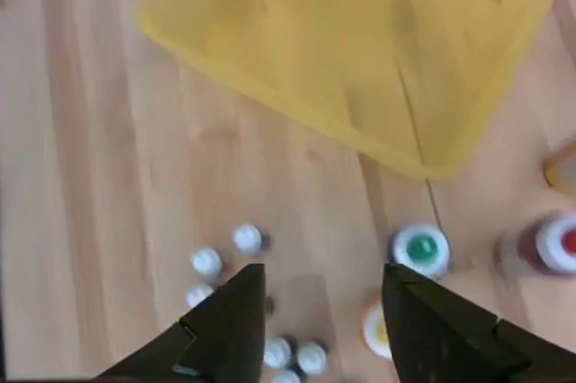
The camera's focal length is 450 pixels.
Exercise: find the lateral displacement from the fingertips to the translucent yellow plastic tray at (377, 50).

For the translucent yellow plastic tray at (377, 50): 5.7 centimetres to the right.

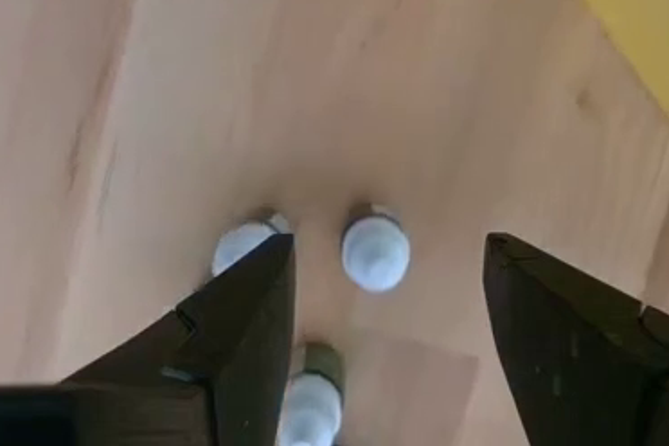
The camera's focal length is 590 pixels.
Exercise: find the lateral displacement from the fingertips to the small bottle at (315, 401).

For the small bottle at (315, 401): 1.8 centimetres to the left.

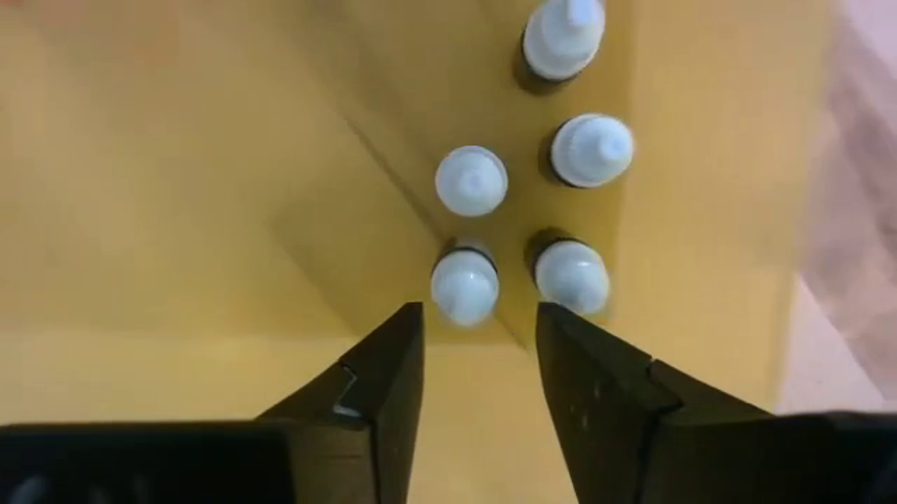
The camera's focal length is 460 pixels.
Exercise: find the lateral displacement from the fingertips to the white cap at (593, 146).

For the white cap at (593, 146): 2.2 centimetres to the right.

